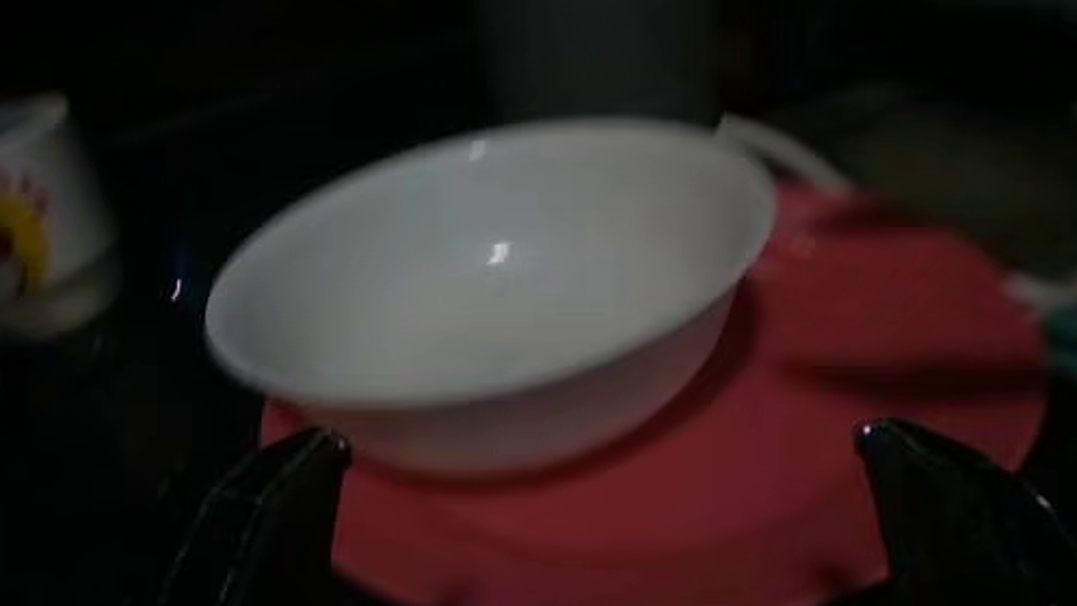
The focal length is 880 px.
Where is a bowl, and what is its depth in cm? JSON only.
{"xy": [496, 291], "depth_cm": 27.9}
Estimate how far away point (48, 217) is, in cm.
34.3
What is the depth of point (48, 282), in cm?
35.0
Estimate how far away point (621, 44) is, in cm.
37.7
